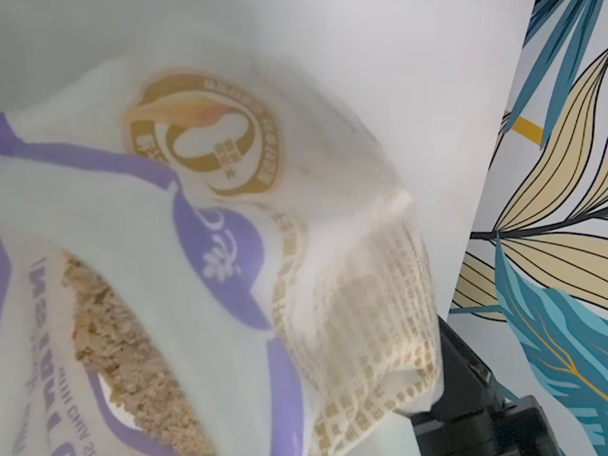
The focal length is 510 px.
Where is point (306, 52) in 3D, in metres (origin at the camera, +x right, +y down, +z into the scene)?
(0.000, -0.100, 0.310)

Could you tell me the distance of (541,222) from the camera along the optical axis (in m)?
0.596

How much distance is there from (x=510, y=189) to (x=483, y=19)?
0.214 meters

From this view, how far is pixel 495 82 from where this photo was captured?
20.66 inches

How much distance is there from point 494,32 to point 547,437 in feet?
1.297

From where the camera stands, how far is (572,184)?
0.574m

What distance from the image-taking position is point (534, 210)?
23.66 inches

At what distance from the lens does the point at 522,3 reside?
1.703 feet

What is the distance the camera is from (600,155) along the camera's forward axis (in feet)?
1.822

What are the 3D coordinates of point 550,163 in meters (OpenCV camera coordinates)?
(0.271, -0.067, 0.587)

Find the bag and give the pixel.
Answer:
(134,322)

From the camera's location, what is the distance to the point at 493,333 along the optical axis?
64.0 cm

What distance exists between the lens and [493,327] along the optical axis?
0.639 meters

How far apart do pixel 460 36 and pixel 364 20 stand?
140 mm
